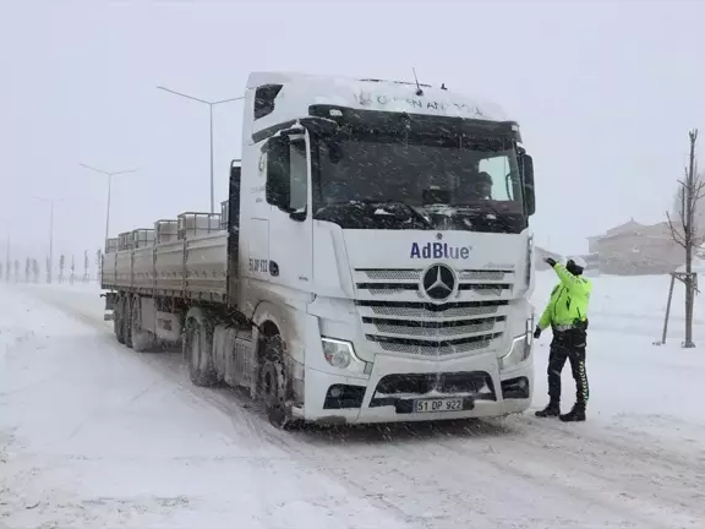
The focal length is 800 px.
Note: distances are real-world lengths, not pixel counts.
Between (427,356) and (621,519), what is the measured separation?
8.32ft

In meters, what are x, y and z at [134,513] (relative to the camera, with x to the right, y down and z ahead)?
(-1.41, 1.60, 5.16)

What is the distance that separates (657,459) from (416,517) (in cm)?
268

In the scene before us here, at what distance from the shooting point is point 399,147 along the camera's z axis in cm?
758

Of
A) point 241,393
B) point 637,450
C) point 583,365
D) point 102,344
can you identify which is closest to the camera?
point 637,450

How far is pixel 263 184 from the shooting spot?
26.7 ft

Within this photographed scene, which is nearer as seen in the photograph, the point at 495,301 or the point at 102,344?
the point at 495,301

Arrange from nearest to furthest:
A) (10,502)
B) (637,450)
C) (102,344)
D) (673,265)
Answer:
(10,502) < (637,450) < (102,344) < (673,265)

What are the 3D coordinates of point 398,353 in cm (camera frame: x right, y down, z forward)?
(41, 80, 719)

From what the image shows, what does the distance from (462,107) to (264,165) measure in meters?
2.07

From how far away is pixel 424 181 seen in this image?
24.6ft

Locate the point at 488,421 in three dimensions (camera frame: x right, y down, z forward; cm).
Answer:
(148, 171, 863)

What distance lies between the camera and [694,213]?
53.5 ft

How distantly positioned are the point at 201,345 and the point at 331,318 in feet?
14.4

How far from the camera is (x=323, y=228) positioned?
7.09 metres

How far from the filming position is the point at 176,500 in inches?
216

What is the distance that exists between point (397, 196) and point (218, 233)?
3175 mm

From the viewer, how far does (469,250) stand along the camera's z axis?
24.1 ft

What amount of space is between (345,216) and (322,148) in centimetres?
69

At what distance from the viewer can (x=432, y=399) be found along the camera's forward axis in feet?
24.0

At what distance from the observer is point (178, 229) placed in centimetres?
1363

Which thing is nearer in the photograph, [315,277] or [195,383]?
[315,277]
